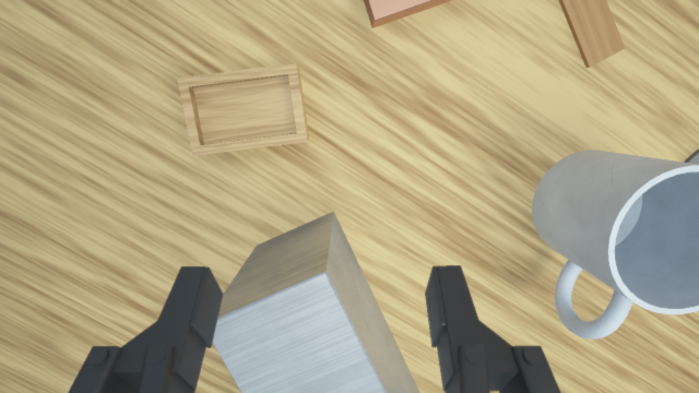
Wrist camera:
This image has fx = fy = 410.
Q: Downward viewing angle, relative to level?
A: approximately 79 deg
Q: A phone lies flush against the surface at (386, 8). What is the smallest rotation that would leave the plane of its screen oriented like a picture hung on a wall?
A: approximately 90 deg
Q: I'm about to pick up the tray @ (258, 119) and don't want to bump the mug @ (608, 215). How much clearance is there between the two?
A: approximately 16.0cm
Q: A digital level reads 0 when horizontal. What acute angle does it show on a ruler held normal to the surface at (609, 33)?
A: approximately 90 deg
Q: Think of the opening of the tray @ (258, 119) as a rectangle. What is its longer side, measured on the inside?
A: approximately 6.3cm
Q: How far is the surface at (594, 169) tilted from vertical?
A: approximately 0 deg
